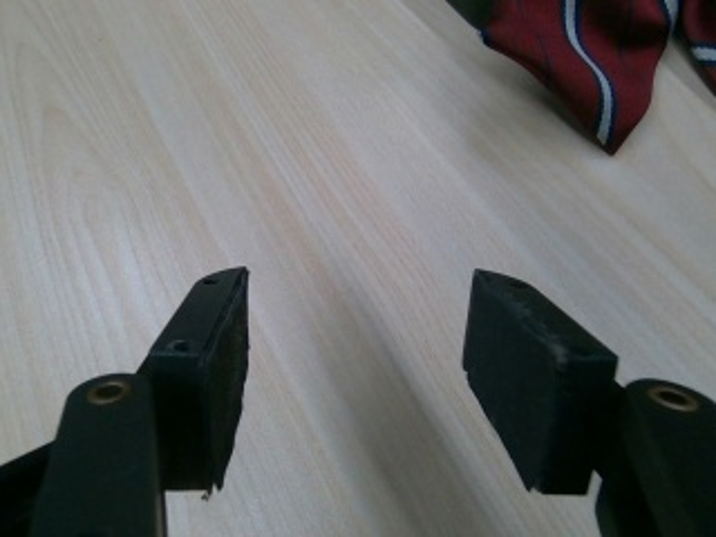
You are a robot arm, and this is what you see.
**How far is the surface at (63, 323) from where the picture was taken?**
Around 160 millimetres.

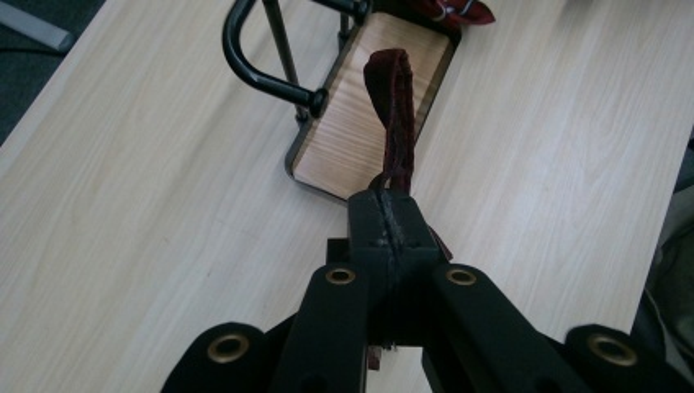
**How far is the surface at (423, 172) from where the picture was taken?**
Around 329 millimetres.

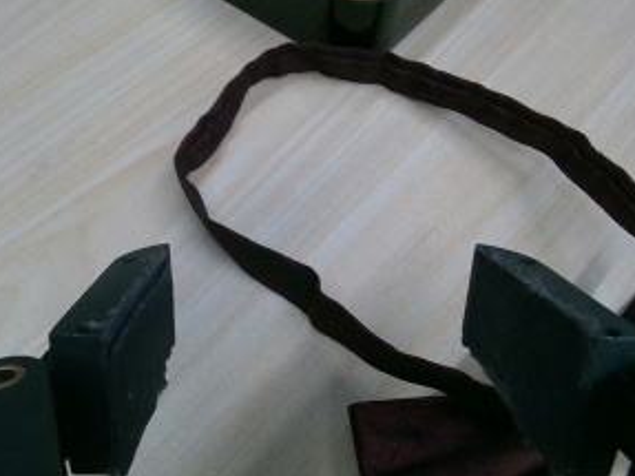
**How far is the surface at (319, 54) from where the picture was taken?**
Around 192 millimetres.

